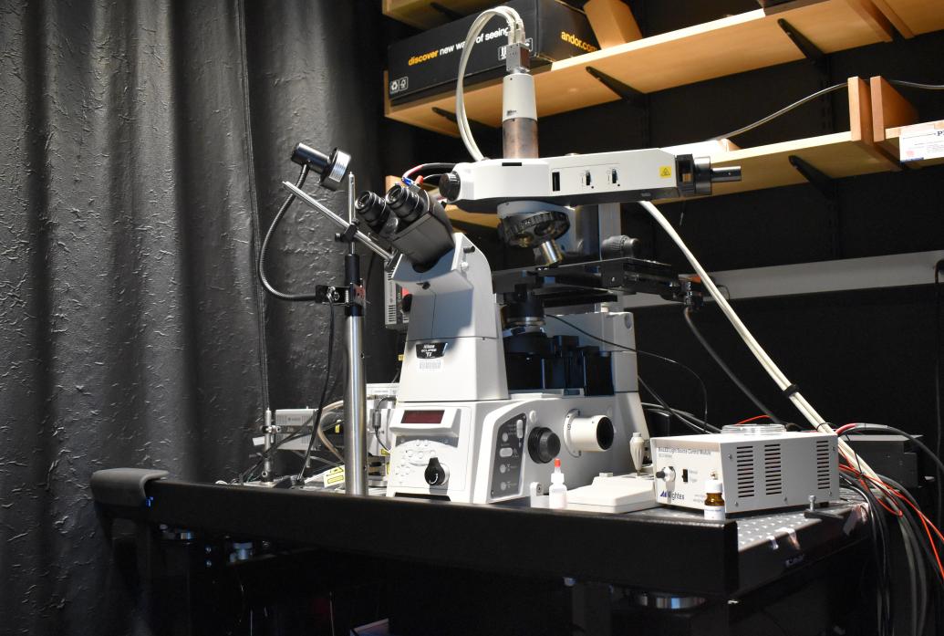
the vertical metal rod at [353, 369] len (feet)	1.6
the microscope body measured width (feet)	0.9
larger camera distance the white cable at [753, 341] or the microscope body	white cable
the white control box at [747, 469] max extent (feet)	0.8
